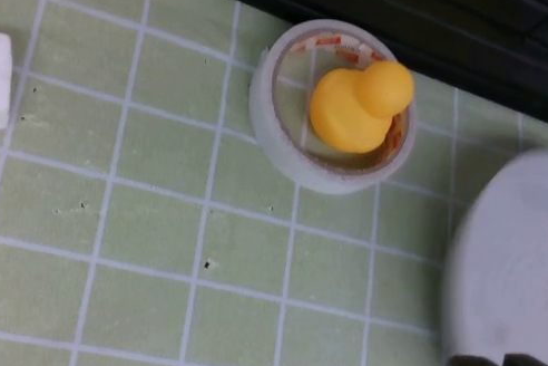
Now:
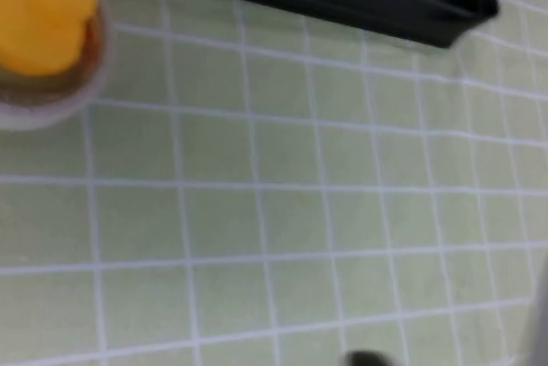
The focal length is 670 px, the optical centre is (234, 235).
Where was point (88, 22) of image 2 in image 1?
[395, 116]
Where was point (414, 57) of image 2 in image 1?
out of view
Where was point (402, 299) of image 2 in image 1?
out of view
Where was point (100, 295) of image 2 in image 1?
[367, 343]
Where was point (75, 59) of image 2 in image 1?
[380, 144]
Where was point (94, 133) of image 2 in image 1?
[381, 206]
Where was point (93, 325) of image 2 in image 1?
out of view
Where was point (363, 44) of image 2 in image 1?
out of view
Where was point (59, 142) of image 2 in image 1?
[354, 208]
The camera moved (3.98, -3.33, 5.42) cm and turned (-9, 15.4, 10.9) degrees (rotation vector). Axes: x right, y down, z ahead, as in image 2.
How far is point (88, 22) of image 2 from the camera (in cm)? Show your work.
Match in image 1: (395, 116)
Lens distortion: small
With the camera's turn undone = (395, 116) rotated by (9, -15.4, -10.9) degrees = (180, -5)
Shift in x = 180 - 88 = 92 px
Pixels from centre = 180 - 234 = -54 px
Depth = (focal length * move right - pixels from centre * move ahead) / shift = (670 * 3.98 - (-54) * 5.42) / 92 = (2666.6 - (-292.68)) / 92 = 2959.28 / 92 = 32.2 cm
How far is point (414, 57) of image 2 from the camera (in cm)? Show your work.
Match in image 1: out of view, so can't triangulate
Depth by eye: about 50.1 cm
